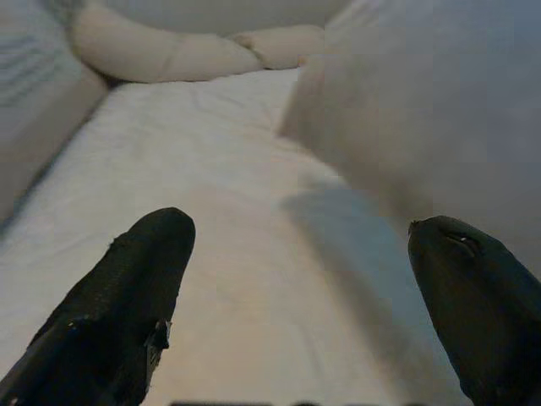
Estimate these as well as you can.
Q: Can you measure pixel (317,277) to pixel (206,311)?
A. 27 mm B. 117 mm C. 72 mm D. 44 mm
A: B
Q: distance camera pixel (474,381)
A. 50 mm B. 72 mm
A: B
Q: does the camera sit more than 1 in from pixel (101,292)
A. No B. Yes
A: B
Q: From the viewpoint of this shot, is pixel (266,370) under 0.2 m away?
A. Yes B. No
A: B
